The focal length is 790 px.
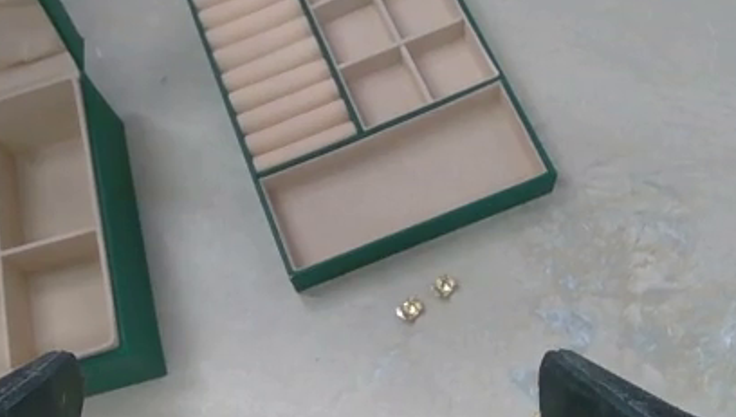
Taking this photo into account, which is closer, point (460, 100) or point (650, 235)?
point (650, 235)

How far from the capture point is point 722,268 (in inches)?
16.74

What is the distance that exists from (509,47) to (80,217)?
0.280 metres

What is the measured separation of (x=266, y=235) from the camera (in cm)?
45.7

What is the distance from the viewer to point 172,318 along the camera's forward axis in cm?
44.2

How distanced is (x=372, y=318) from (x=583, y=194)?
137mm

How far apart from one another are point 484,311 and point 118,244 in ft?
0.658

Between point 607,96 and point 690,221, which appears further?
point 607,96

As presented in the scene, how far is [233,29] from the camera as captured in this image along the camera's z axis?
1.619ft

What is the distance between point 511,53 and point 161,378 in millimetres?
283

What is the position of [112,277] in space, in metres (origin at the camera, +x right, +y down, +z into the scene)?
(-0.130, 0.035, 0.391)

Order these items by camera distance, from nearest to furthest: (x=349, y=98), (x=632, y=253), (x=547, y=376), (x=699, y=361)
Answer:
(x=547, y=376) → (x=699, y=361) → (x=632, y=253) → (x=349, y=98)

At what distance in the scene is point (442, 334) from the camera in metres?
0.424

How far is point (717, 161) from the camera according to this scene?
0.450m

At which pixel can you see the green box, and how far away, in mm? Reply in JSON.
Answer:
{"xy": [123, 262], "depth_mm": 414}

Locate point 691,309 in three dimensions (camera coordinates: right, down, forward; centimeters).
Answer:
(16.9, 5.4, 41.8)

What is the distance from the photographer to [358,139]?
1.484 ft

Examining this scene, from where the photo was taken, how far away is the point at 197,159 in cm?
48.2
